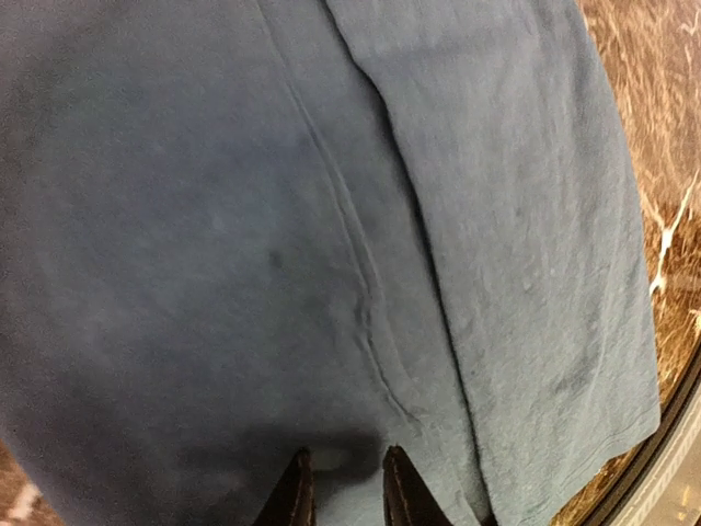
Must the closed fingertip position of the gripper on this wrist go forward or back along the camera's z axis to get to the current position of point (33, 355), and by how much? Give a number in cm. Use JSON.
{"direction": "back", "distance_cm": 2.0}

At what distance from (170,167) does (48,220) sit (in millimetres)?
35

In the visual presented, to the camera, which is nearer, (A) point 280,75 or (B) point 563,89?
(A) point 280,75

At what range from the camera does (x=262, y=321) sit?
9.2 cm

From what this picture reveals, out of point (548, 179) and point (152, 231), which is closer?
point (152, 231)

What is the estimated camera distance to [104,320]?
7.9cm

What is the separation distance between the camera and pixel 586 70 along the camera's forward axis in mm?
129

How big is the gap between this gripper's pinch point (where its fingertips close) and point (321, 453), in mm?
11

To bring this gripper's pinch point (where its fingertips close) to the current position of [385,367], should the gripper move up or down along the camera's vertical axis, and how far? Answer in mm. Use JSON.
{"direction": "up", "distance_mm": 25}

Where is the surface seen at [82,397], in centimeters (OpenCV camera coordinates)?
(-6.7, 3.4, 7.7)

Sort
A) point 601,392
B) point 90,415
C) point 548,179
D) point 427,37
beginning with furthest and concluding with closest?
point 601,392, point 548,179, point 427,37, point 90,415

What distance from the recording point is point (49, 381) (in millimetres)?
74

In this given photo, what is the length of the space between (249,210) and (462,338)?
75mm

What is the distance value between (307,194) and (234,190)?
0.71 inches

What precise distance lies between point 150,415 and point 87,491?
0.035m

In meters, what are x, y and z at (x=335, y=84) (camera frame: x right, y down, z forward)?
(-0.001, -0.048, 0.092)

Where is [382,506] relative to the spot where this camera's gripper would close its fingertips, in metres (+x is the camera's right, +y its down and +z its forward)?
(0.011, 0.027, 0.015)

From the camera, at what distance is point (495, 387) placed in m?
0.119

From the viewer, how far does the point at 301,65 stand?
3.51 inches

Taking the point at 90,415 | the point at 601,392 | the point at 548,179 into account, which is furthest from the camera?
the point at 601,392

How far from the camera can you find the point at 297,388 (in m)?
0.096

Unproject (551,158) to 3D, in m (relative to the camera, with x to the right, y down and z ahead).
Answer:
(0.079, -0.040, 0.122)

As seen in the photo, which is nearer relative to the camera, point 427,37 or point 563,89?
point 427,37

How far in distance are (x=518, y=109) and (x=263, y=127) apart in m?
0.090

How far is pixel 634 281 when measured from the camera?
0.486ft

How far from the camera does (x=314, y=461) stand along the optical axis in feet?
0.323

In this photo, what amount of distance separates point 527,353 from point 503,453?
0.041 meters
